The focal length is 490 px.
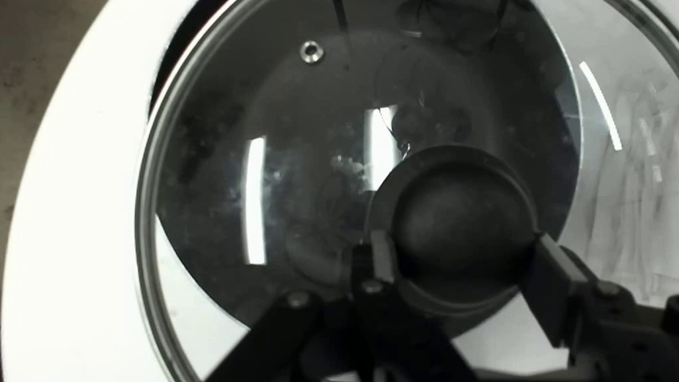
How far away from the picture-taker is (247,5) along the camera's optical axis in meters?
0.220

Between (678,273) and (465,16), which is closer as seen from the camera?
(465,16)

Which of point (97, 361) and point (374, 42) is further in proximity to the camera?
point (97, 361)

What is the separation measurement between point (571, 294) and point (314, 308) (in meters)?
0.070

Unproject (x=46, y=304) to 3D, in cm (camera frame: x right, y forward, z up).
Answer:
(-25.1, 43.0, -9.8)

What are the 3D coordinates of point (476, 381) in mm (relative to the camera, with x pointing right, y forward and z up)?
(25, 85, -34)

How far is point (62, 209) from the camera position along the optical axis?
42.0cm

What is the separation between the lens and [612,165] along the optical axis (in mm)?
339

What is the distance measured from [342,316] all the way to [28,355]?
0.431 meters

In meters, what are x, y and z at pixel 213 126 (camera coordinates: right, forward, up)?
(-0.058, 0.232, 0.030)

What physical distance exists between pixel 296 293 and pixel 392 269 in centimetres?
3.1

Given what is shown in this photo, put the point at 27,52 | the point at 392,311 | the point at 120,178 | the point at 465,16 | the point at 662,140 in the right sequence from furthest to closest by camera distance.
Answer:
the point at 27,52 → the point at 120,178 → the point at 662,140 → the point at 465,16 → the point at 392,311

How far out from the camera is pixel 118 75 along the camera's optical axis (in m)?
0.403

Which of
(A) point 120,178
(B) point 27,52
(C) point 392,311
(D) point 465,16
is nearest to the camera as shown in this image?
(C) point 392,311

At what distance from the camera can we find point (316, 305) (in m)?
0.116

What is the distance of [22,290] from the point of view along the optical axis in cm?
43.1

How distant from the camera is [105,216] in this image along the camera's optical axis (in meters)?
0.417

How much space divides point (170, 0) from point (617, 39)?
0.330 m

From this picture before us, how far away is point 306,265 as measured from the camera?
0.224 meters

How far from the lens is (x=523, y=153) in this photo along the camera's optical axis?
22.3 centimetres

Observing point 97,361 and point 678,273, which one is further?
point 97,361

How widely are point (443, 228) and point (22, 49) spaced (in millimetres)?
1309

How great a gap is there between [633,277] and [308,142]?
0.879 ft
